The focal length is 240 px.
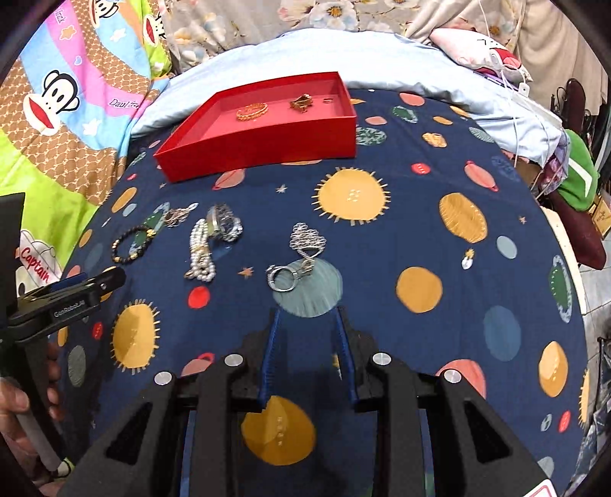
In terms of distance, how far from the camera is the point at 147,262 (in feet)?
0.661

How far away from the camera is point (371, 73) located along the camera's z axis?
359 millimetres

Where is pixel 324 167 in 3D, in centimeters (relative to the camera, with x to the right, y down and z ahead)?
(1.9, -9.4, 23.5)

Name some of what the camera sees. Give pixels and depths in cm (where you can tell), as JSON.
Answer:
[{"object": "silver watch", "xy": [225, 224], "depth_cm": 19.5}, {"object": "gold bangle", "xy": [251, 111]}, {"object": "pearl bracelet", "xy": [200, 250]}, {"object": "red tray", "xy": [259, 147], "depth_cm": 22.9}, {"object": "dark bead bracelet", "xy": [130, 242]}]

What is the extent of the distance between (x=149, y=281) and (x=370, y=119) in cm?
34.4

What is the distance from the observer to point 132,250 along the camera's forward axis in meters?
0.214

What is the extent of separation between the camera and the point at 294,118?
1.044 ft

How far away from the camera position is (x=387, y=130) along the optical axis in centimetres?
27.0

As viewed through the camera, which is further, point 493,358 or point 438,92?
point 438,92

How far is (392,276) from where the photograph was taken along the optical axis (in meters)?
0.162

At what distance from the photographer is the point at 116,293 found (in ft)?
0.607

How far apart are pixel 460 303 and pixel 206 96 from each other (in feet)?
1.826

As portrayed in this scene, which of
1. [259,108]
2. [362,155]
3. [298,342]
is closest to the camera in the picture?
[298,342]

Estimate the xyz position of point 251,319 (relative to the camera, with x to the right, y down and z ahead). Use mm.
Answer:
(-38, 43, 158)

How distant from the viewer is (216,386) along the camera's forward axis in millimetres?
59

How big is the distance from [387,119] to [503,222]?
220 mm

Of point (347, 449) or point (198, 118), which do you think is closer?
point (347, 449)

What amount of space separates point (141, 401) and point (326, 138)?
9.68 inches
